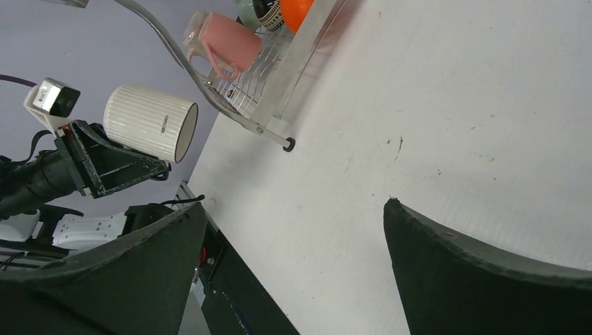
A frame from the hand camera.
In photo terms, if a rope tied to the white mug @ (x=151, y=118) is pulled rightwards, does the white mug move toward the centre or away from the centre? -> Toward the centre
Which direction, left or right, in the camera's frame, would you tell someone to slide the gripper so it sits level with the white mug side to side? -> Left
